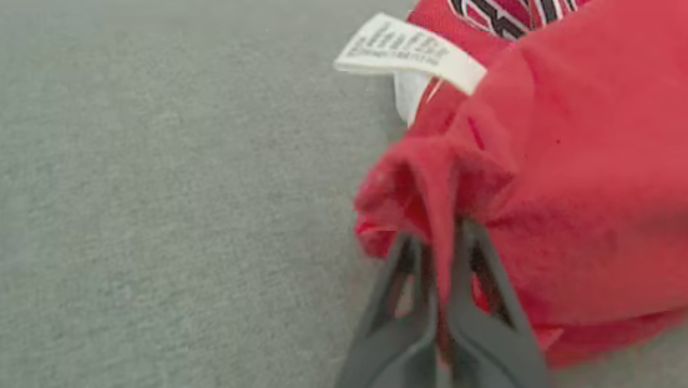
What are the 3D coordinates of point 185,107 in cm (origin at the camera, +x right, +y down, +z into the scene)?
(-6.5, -3.6, 26.0)

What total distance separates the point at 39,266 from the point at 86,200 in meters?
0.028

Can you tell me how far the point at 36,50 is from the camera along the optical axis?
28.8cm

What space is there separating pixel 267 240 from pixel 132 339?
50 millimetres

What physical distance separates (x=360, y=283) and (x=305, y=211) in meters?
0.035

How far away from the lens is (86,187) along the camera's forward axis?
0.737ft

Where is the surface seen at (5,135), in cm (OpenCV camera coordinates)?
(-12.6, -2.2, 24.4)

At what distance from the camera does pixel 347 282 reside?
0.200 metres

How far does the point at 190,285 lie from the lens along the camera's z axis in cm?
19.8

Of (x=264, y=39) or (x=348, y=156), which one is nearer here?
(x=348, y=156)

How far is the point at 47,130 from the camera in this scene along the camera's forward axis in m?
0.246

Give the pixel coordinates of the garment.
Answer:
(628, 137)

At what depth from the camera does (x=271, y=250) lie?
207 mm

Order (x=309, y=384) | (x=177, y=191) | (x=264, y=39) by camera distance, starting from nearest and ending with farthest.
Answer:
(x=309, y=384), (x=177, y=191), (x=264, y=39)

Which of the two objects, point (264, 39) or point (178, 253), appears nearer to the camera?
point (178, 253)

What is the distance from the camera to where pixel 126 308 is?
192mm

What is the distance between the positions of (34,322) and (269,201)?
0.078 metres

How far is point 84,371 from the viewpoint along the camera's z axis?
0.178m
